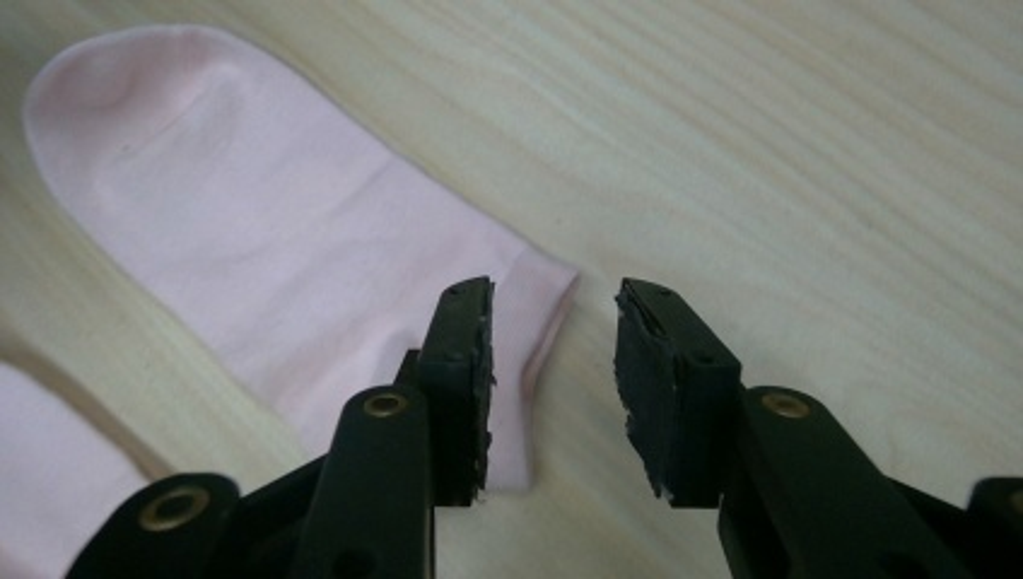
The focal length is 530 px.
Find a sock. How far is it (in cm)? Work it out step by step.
Pixel: (264, 218)
Endpoints: (223, 365), (378, 143)
Size in the image = sqrt((378 - 223)^2 + (365 - 143)^2) = 271 px
Actual size ≈ 8.2 cm
Depth = focal length * actual size / size in the image = 530 * 8.2 / 271 = 16.0 cm
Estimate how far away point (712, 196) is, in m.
0.153
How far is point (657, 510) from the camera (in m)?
0.138
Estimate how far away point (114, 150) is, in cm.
17.2
